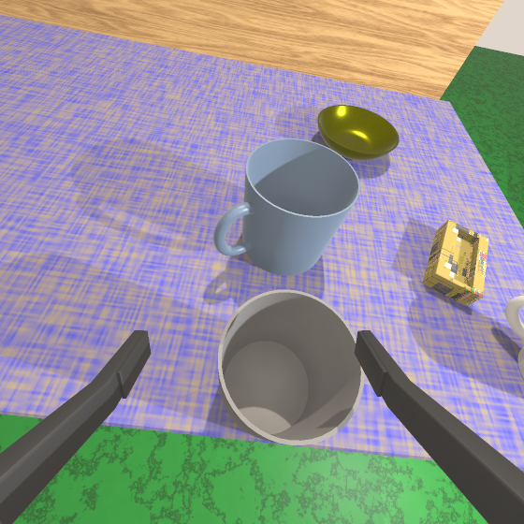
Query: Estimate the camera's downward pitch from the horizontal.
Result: About 57 deg
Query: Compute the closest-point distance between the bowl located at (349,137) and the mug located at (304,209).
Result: About 4.7 in
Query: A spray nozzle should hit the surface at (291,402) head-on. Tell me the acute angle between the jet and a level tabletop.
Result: About 90 deg
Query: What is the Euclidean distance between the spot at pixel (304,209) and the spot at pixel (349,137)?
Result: About 8.1 in
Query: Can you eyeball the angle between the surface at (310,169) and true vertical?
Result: About 2 deg
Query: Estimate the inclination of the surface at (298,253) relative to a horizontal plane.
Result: About 88 deg
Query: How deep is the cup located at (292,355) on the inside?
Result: About 3.7 in
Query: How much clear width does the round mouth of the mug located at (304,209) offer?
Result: About 3.7 in
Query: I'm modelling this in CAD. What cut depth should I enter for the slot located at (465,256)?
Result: About 0.3 in
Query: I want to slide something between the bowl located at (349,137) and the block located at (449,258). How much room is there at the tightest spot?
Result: About 4.8 in
